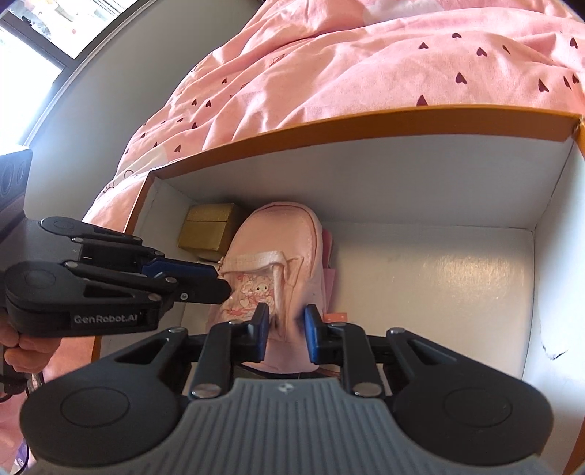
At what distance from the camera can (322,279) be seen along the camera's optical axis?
0.583ft

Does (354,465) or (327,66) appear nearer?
(354,465)

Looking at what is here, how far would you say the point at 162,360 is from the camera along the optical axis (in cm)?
6.6

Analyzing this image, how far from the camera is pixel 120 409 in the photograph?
0.138ft

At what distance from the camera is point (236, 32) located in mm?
1341

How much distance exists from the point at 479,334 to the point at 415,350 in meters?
0.110

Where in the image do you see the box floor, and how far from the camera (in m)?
[439, 285], 0.167 m

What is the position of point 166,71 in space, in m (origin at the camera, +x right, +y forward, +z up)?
(-0.641, 1.128, 0.919)

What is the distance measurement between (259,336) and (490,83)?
0.244 m

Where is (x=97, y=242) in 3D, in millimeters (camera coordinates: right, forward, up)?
(-133, 158, 2)

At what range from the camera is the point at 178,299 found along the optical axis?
0.525 feet

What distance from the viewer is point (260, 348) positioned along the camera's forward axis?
9.4cm

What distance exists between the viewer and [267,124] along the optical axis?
0.277m

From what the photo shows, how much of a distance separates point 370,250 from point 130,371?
0.183 m

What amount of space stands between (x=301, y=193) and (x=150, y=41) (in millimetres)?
1493

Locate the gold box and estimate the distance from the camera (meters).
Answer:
[208, 227], 0.227 meters

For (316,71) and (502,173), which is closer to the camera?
(502,173)

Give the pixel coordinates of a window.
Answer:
[29,44]

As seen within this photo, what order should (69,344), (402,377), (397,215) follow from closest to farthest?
(402,377) < (397,215) < (69,344)

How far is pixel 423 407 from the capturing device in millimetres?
46
